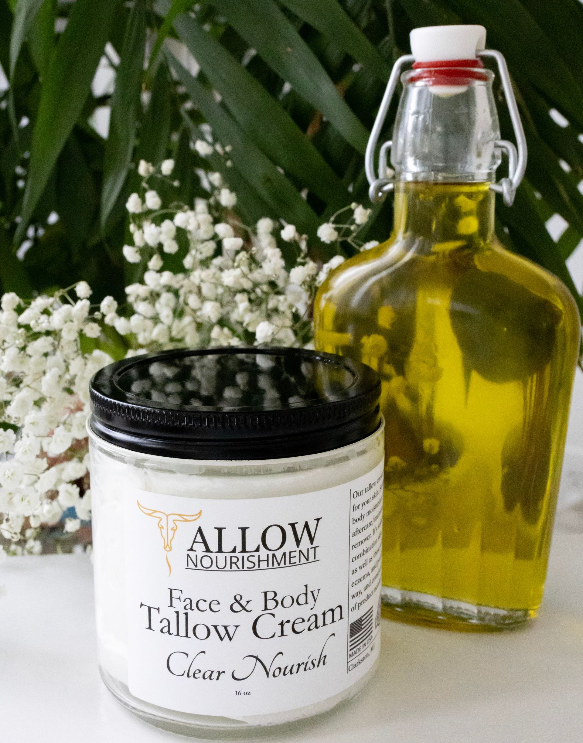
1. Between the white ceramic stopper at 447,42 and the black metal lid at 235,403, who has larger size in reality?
the black metal lid
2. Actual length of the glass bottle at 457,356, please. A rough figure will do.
22 cm
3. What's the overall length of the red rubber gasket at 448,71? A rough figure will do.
3 cm
